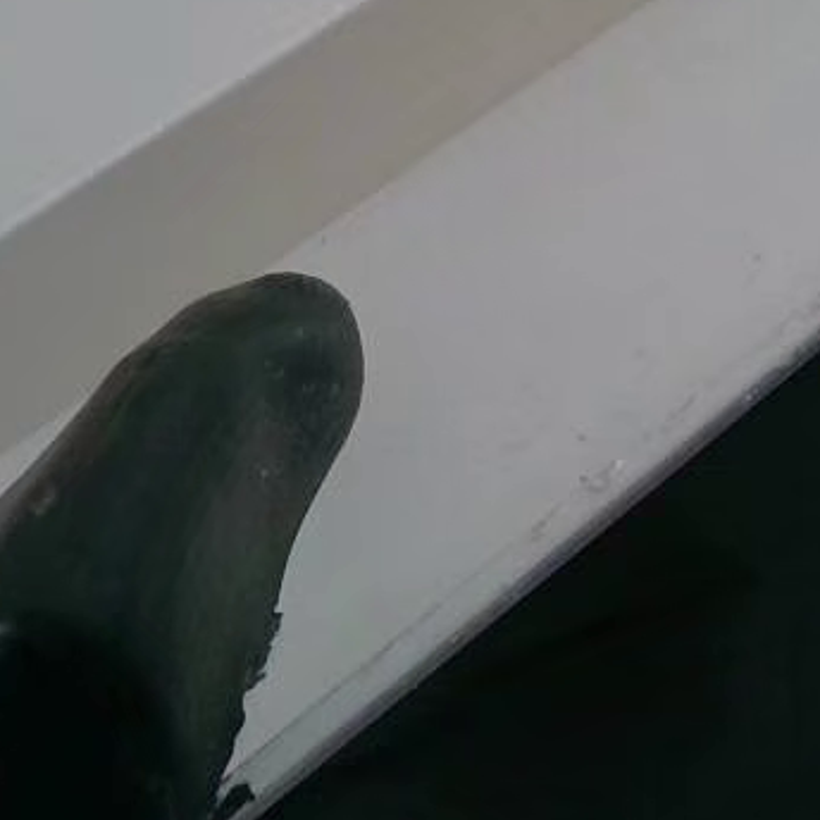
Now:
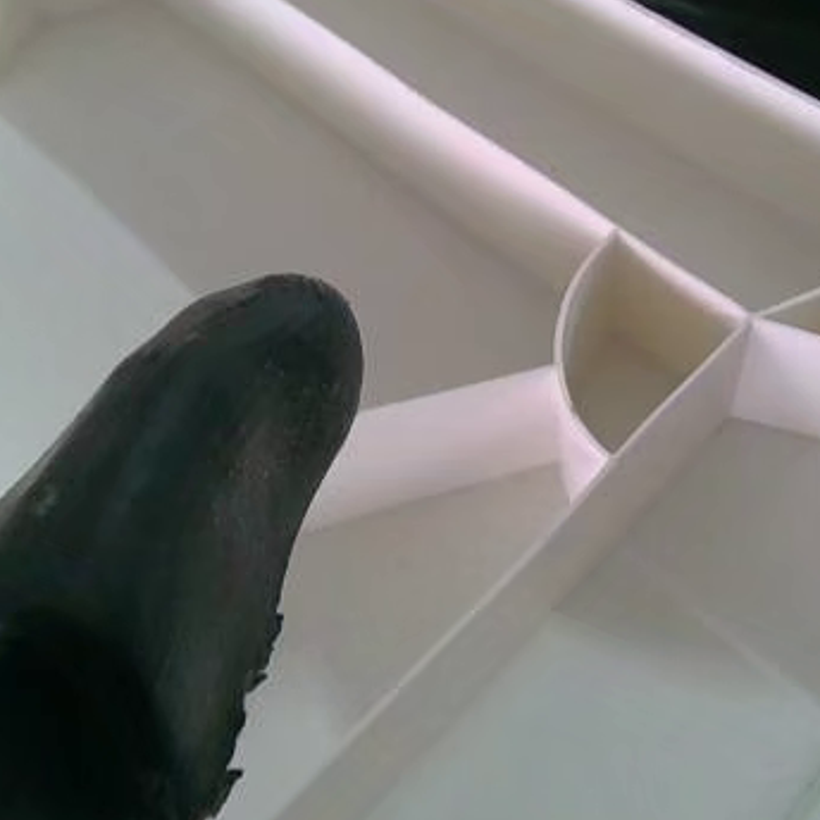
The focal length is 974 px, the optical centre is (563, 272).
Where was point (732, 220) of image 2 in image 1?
out of view
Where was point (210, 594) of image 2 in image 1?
on the gripper
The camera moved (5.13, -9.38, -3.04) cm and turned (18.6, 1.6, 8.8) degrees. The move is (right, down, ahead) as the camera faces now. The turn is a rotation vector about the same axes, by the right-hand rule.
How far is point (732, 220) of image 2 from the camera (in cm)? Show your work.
Same point in image 1: out of view, so can't triangulate
Depth ≈ 21.5 cm
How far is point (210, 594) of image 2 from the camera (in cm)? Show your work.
Same point in image 1: it moves with the camera, so can't triangulate
Depth ≈ 6.8 cm
